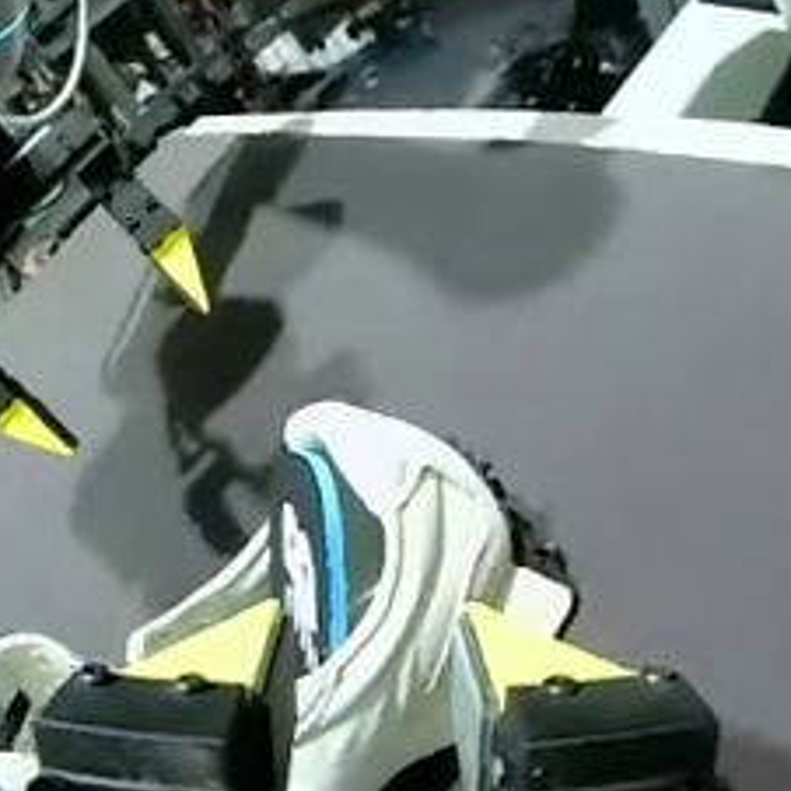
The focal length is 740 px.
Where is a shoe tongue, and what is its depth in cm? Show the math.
Location: (330, 544)
Edge pixels: (318, 444), (338, 650)
Apparent size = √((338 - 318)² + (650 - 444)²) = 207 px
Real size ≈ 6.6 cm
Distance = focal length · real size / apparent size = 740 · 6.6 / 207 = 23.6 cm
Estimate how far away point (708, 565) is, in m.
0.262
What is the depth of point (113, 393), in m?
0.581
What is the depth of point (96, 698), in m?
0.079
